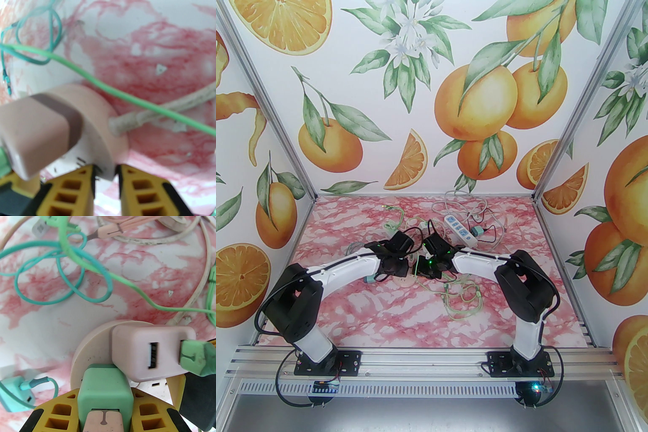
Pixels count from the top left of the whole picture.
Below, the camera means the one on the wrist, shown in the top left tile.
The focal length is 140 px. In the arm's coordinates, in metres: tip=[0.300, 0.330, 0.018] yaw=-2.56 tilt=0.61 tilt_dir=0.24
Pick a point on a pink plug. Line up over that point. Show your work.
Pink plug: pixel (32, 130)
Going straight down, the gripper lands at: (111, 172)
Offset right in the image ≈ -0.017 m
Offset up in the image ≈ 0.046 m
Image right, in the arm's axes = (cos(yaw), sin(yaw)) = (cos(-2.56), sin(-2.56)) = (-0.836, -0.549)
Image up, in the arm's axes = (-sin(yaw), cos(yaw)) = (0.549, -0.836)
Move = offset right · image right + offset up · image up = -0.017 · (-0.836, -0.549) + 0.046 · (0.549, -0.836) = (0.039, -0.029) m
Goal = tip + move = (0.300, 0.330) + (0.039, -0.029) = (0.339, 0.301) m
Length of the move = √(0.039² + (-0.029)²) = 0.049 m
Already lined up (within 0.02 m)? 0.049 ≥ 0.02, so no
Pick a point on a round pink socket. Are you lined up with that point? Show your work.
Round pink socket: pixel (95, 105)
Going straight down, the gripper lands at: (111, 172)
Offset right in the image ≈ -0.016 m
Offset up in the image ≈ 0.045 m
Image right, in the arm's axes = (cos(yaw), sin(yaw)) = (cos(-2.56), sin(-2.56)) = (-0.836, -0.549)
Image up, in the arm's axes = (-sin(yaw), cos(yaw)) = (0.549, -0.836)
Move = offset right · image right + offset up · image up = -0.016 · (-0.836, -0.549) + 0.045 · (0.549, -0.836) = (0.038, -0.029) m
Goal = tip + move = (0.300, 0.330) + (0.038, -0.029) = (0.338, 0.301) m
Length of the move = √(0.038² + (-0.029)²) = 0.048 m
Lined up (within 0.02 m)? 0.048 ≥ 0.02, so no
